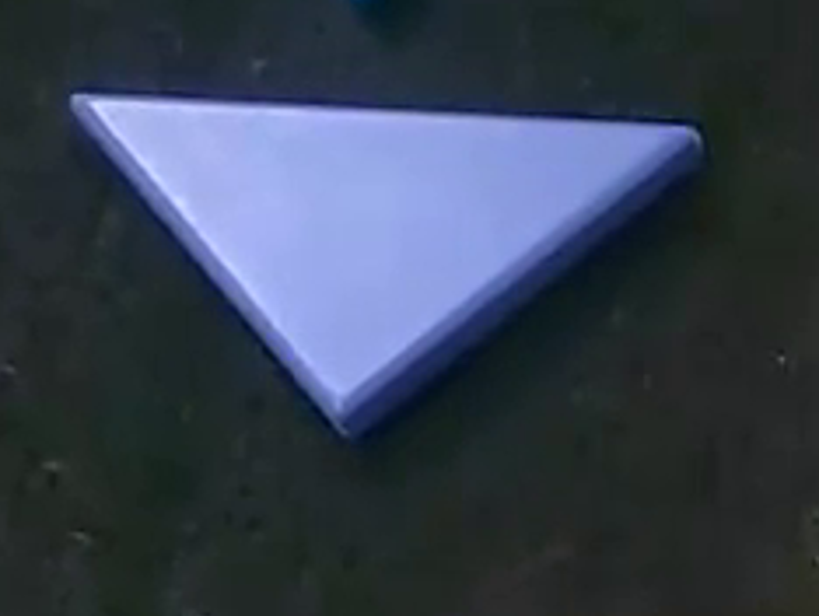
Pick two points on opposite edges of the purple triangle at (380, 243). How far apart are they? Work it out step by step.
Physical size ≈ 3.1 cm
Edges: (372, 422), (387, 115)
Size in pixels = √((387 − 372)² + (422 − 115)²) = 307 px
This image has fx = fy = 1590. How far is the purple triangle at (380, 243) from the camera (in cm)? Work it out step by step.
Depth = focal length × physical size ÷ size in pixels = 1590 × 3.1 ÷ 307 = 16.1 cm
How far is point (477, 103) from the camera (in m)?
0.171
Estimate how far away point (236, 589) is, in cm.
15.9
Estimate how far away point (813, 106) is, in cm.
16.8
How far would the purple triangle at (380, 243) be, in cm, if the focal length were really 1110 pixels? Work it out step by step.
Depth = focal length × physical size ÷ size in pixels = 1110 × 3.1 ÷ 307 = 11.2 cm
